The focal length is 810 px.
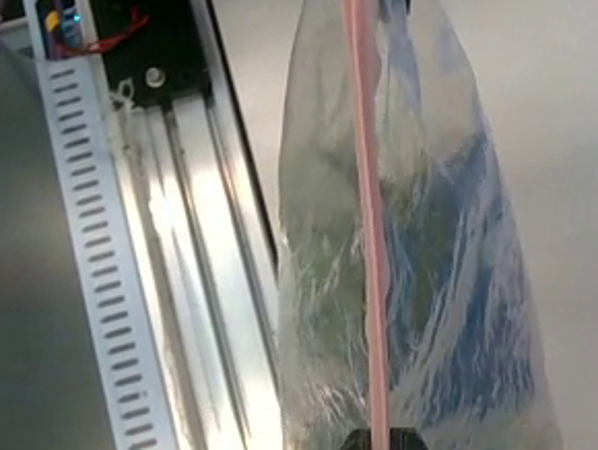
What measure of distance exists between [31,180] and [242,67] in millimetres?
167

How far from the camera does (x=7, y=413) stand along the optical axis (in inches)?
21.51

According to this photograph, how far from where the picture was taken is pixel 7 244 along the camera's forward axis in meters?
0.586

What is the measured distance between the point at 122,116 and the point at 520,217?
0.942 feet

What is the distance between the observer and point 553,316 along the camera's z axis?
1.673 feet

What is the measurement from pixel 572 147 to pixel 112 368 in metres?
0.343

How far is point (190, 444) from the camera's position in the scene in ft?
1.705

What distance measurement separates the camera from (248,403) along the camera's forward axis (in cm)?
52.3

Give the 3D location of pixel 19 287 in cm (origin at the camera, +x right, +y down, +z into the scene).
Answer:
(-18.8, 4.4, 57.4)

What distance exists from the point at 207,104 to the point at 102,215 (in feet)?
0.350

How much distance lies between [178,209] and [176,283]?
53 millimetres

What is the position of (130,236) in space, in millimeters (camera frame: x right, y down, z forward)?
(-113, 9, 573)

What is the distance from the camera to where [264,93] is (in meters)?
0.594

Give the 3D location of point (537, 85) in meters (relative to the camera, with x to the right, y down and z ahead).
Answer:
(0.167, -0.097, 0.565)

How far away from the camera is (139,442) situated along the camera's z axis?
0.525 m

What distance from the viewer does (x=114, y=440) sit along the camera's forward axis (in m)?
0.529

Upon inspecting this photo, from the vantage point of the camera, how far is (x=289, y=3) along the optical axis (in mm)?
614
